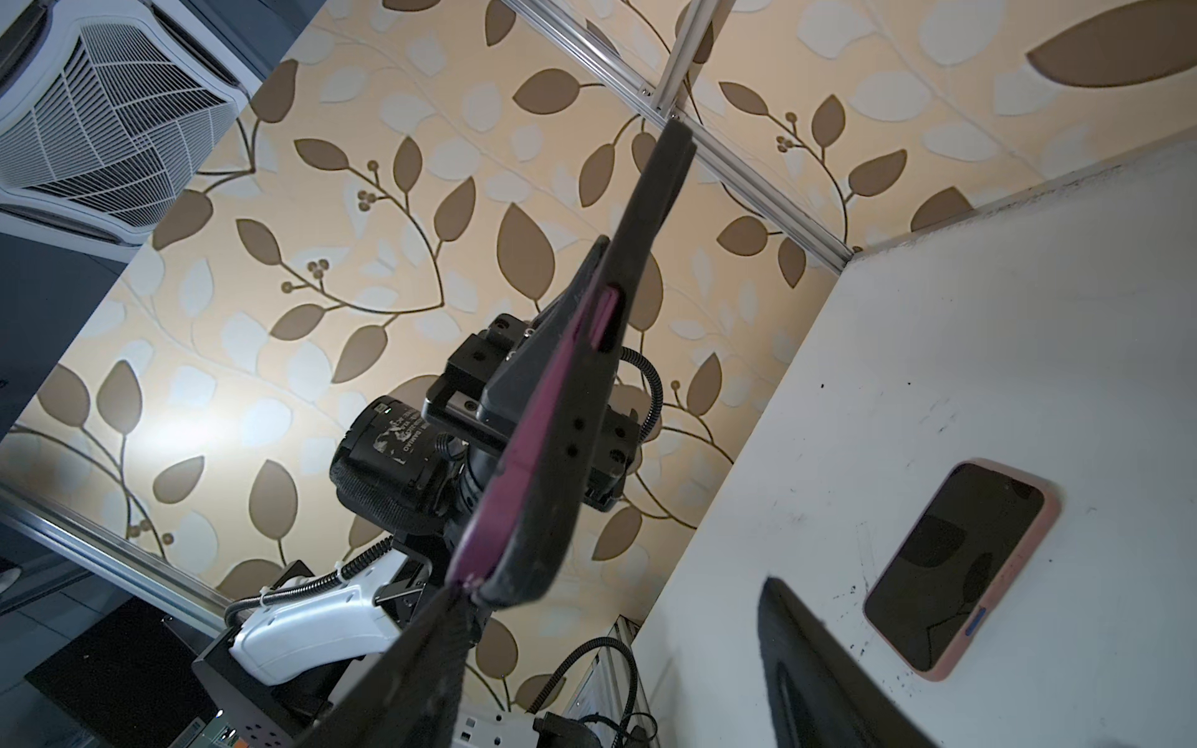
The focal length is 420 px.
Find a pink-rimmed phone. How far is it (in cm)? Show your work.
Position in the image: (991, 512)
Endpoints: (895, 650), (1019, 471)
Apparent span = sqrt((1019 - 895)^2 + (650 - 471)^2) = 218 px
True span: about 15.8 cm
Distance = focal length * true span / apparent span = 420 * 15.8 / 218 = 30.4 cm
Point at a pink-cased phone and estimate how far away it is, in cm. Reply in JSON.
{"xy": [1049, 512], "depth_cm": 28.2}
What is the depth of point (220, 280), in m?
0.645
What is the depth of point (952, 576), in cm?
30.9
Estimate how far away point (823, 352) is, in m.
0.647
